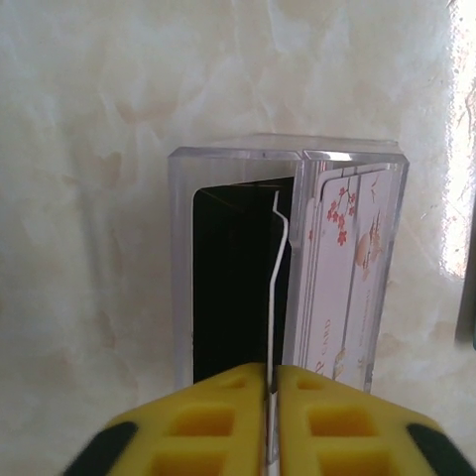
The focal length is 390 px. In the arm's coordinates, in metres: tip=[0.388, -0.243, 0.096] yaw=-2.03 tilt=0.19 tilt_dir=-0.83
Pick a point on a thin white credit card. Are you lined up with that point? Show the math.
Thin white credit card: at (340, 278)
Spot straight below the gripper: (267, 339)
Gap right in the image ≈ 0.027 m
Gap up in the image ≈ 0.009 m
Image right, in the arm's axes = (cos(yaw), sin(yaw)) = (cos(-2.03), sin(-2.03)) = (-0.443, -0.896)
Image up, in the arm's axes = (-sin(yaw), cos(yaw)) = (0.896, -0.443)
Move = gap right * image right + gap up * image up = 0.027 * (-0.443, -0.896) + 0.009 * (0.896, -0.443) = (-0.004, -0.028) m
New position = tip + move = (0.388, -0.243) + (-0.004, -0.028) = (0.384, -0.271) m
Length of the move = sqrt((-0.004)^2 + (-0.028)^2) = 0.028 m
Lined up (within 0.02 m)? 0.028 >= 0.02, so no
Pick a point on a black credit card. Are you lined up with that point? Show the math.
Black credit card: at (231, 278)
Spot straight below the gripper: (267, 339)
Gap right in the image ≈ -0.010 m
Gap up in the image ≈ 0.018 m
Image right, in the arm's axes = (cos(yaw), sin(yaw)) = (cos(-2.03), sin(-2.03)) = (-0.443, -0.896)
Image up, in the arm's axes = (-sin(yaw), cos(yaw)) = (0.896, -0.443)
Move = gap right * image right + gap up * image up = -0.010 * (-0.443, -0.896) + 0.018 * (0.896, -0.443) = (0.021, 0.001) m
New position = tip + move = (0.388, -0.243) + (0.021, 0.001) = (0.409, -0.242) m
Length of the move = sqrt(0.021^2 + 0.001^2) = 0.021 m
Lined up (within 0.02 m)? 0.021 >= 0.02, so no
